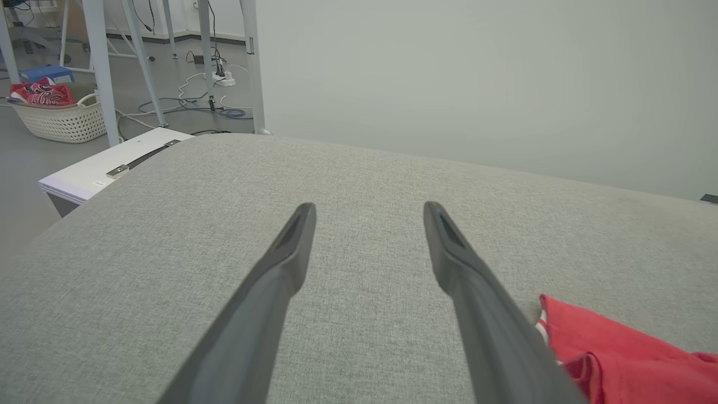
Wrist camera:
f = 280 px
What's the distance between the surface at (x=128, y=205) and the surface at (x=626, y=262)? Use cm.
52.2 cm
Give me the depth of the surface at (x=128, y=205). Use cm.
28.0 cm
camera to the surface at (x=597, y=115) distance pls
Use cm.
57.2 cm
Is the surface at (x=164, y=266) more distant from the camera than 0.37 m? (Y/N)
N
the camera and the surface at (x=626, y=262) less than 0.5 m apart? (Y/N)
Y
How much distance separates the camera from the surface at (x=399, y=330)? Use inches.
7.7 in
